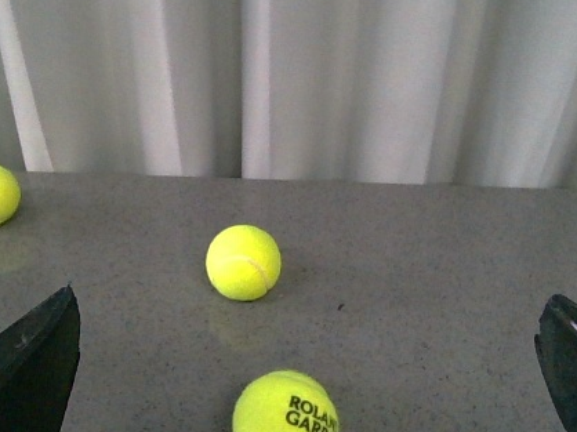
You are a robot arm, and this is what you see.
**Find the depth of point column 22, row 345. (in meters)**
0.079 meters

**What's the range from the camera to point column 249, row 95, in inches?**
25.3 inches

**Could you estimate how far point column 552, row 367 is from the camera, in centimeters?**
10.0 centimeters

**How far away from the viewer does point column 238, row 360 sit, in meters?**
0.449 meters

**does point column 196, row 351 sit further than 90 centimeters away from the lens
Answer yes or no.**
no

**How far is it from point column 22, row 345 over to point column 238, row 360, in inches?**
15.1 inches

